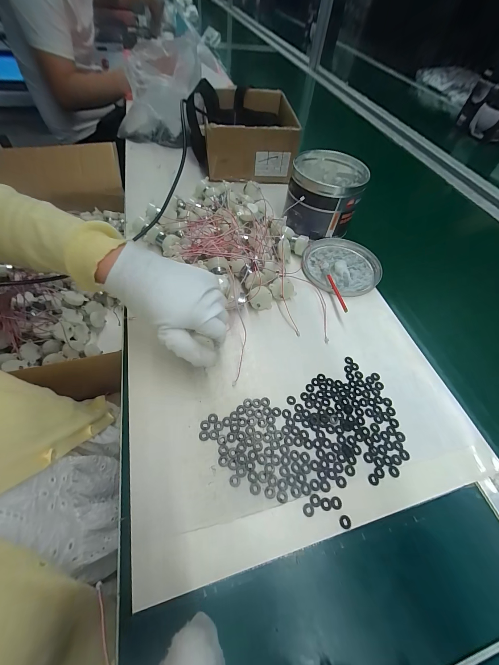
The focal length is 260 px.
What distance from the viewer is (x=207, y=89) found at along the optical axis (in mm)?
530

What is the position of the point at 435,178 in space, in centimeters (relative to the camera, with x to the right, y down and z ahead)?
(67.2, -55.7, 92.3)

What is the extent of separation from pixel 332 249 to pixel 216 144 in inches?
12.05

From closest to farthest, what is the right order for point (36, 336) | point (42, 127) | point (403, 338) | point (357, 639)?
point (357, 639), point (403, 338), point (36, 336), point (42, 127)

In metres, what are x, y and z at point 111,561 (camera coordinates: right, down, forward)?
(-0.139, 0.230, 0.257)

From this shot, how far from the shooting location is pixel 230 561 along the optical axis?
0.217 meters

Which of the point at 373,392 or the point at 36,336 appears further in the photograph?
the point at 36,336

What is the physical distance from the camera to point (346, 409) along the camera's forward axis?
0.978 ft

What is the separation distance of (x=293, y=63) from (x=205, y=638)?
1.873m

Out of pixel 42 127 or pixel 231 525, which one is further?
pixel 42 127

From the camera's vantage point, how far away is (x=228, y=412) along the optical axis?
286 mm

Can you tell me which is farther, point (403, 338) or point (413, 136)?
point (413, 136)

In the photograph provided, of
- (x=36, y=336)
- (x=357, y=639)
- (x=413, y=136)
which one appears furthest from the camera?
(x=413, y=136)

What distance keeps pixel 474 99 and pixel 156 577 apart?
56.16 inches

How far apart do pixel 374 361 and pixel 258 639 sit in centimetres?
28.8

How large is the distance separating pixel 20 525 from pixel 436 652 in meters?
0.325

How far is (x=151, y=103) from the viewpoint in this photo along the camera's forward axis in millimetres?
573

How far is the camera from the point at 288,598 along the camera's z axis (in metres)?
0.207

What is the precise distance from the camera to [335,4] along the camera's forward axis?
1152 millimetres

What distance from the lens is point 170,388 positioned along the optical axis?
29.7 centimetres

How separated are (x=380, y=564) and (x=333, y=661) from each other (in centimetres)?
7.5

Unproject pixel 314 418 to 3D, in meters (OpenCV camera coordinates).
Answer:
(0.074, 0.098, 0.289)

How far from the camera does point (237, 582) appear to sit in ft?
0.693
